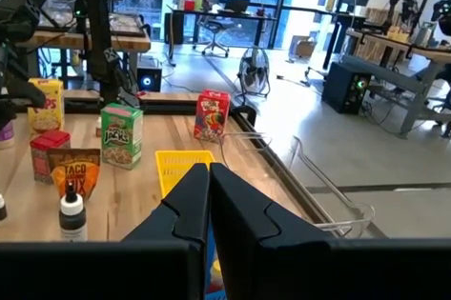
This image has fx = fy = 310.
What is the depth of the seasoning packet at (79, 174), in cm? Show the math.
Physical size ~ 7.0 cm
Endpoints: (51, 174), (97, 174)
Size in pixels = 97 - 51 = 46 px
Distance from the camera = focal length * physical size / size in pixels = 310 * 7.0 / 46 = 47.2 cm
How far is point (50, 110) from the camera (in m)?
0.71
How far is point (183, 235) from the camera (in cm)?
6.1
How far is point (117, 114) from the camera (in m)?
0.59
